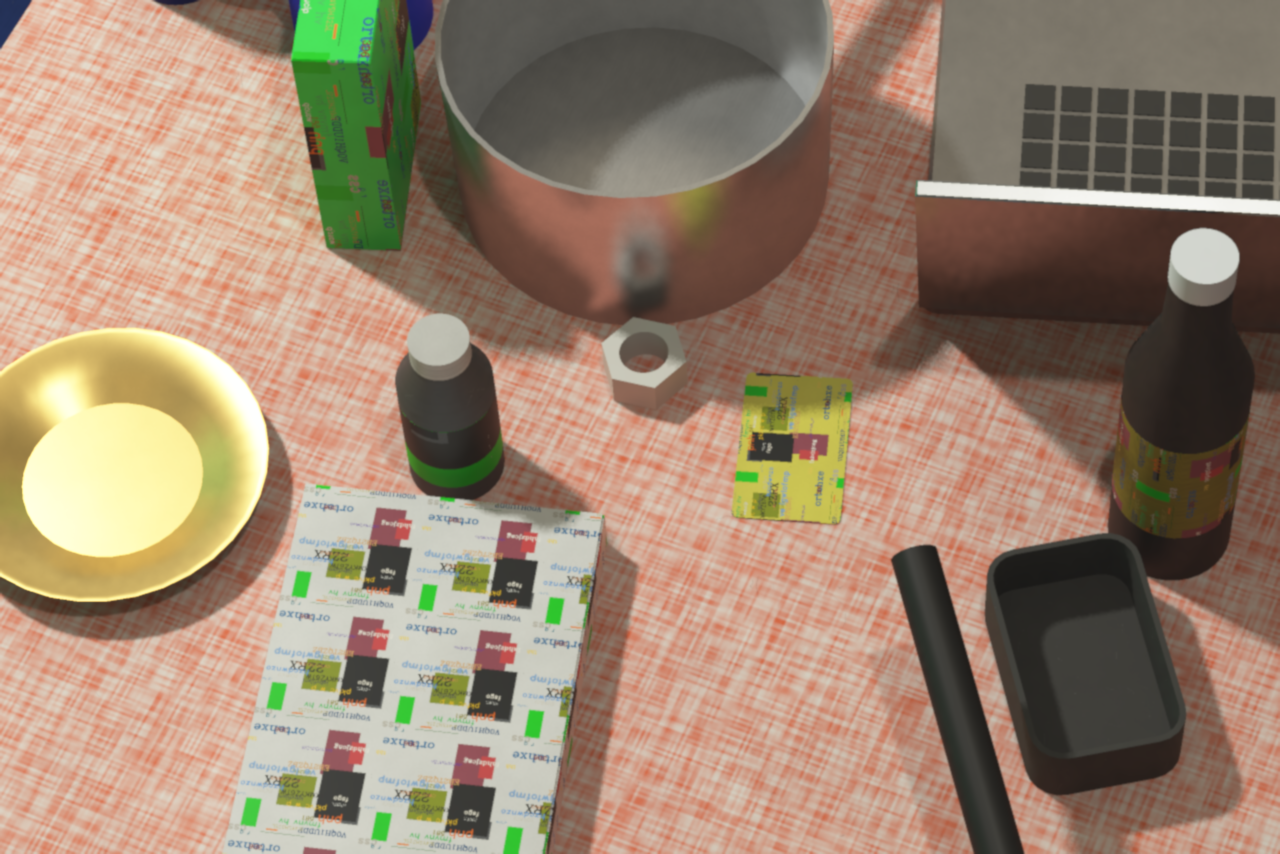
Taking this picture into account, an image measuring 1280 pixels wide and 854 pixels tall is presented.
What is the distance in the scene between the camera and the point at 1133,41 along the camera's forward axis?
2.089 metres

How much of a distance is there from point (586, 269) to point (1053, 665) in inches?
12.14

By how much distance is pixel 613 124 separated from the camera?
2084 millimetres

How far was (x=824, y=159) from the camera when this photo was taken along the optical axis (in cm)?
201.6

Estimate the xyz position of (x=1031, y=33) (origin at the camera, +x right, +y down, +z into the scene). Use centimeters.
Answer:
(20.7, -20.9, 209.5)

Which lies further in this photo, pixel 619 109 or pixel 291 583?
pixel 619 109

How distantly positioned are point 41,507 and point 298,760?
21.1cm

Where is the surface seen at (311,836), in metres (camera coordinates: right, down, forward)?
(-0.153, 0.190, 1.838)

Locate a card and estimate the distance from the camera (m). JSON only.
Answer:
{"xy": [792, 448], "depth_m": 1.974}

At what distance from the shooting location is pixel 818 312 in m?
2.019

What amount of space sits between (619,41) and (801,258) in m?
0.170

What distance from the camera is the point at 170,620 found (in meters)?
1.936

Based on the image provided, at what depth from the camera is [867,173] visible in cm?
206.5

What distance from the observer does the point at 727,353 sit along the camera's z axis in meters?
2.007

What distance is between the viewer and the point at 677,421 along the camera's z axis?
1986mm

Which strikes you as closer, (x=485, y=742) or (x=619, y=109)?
(x=485, y=742)

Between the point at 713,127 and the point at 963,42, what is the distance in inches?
5.55

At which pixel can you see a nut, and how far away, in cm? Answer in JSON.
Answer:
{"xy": [642, 343], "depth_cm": 200.1}
